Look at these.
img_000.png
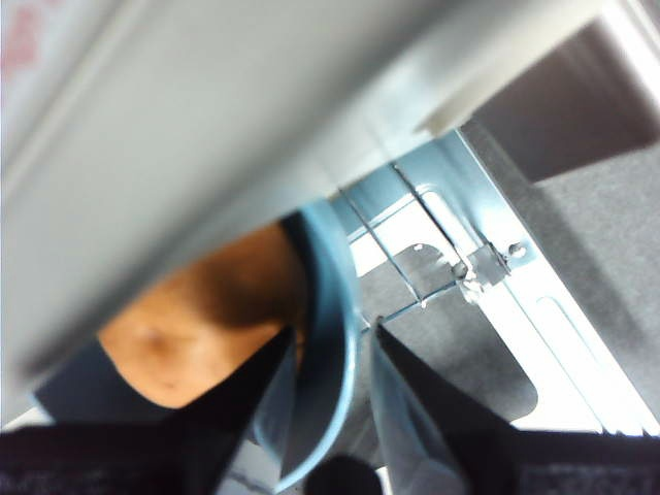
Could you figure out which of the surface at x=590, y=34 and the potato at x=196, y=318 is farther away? the potato at x=196, y=318
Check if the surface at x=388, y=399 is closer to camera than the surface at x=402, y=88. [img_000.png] no
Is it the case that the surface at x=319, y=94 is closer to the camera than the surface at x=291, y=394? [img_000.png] yes
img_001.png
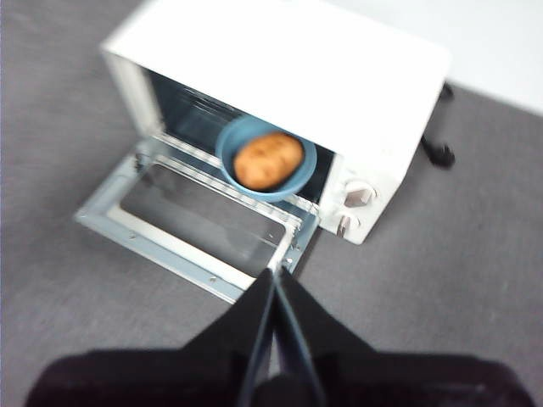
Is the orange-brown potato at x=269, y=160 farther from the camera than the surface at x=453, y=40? no
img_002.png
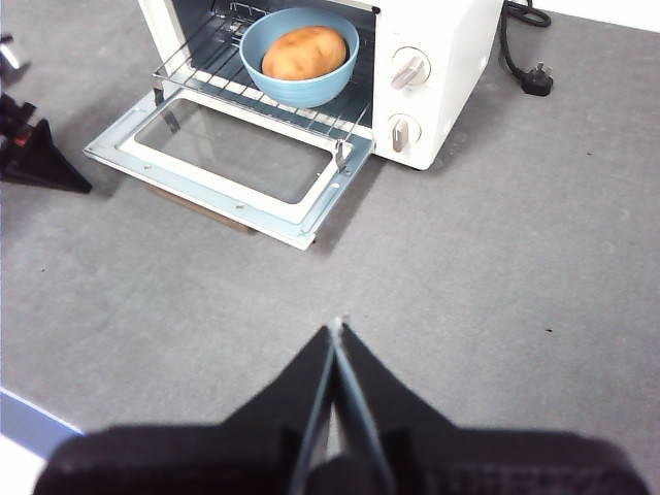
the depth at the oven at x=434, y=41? 38.9 cm
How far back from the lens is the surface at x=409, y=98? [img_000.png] 7.9 cm
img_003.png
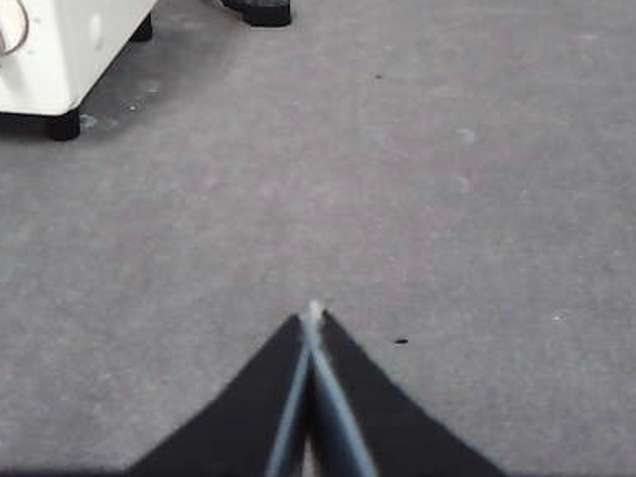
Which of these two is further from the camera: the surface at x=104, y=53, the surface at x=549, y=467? the surface at x=104, y=53
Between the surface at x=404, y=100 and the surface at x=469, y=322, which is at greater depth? the surface at x=404, y=100
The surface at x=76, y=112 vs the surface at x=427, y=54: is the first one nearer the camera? yes
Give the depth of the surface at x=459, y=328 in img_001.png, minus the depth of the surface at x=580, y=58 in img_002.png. -13.3 cm
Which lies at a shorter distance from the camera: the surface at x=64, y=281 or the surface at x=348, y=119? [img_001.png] the surface at x=348, y=119
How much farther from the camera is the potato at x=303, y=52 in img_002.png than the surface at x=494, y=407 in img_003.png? 18.8 cm
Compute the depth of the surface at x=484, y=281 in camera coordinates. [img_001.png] 54.8 cm
